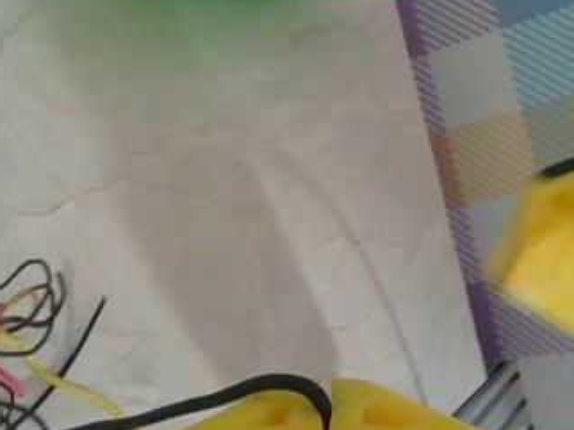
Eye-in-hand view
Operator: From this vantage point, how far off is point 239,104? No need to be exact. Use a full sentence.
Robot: Point 239,104 sits 19 inches from the camera.
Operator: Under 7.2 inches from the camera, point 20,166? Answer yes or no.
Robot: no
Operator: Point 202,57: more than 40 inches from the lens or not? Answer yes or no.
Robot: no
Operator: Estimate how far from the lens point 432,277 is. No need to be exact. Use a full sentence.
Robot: By my estimate, point 432,277 is 26 inches from the camera.
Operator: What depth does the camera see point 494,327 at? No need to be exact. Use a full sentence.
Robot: The camera is separated from point 494,327 by 31 inches.
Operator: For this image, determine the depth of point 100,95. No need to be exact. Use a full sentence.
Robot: The distance between the lens and point 100,95 is 15 inches.
